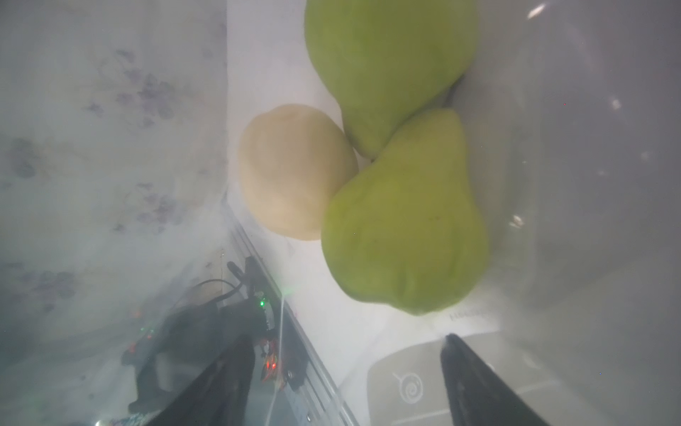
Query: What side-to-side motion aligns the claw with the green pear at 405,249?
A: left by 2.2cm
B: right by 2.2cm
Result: B
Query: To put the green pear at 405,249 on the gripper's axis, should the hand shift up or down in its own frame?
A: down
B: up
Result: B
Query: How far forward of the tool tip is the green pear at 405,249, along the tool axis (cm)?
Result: 0.8cm
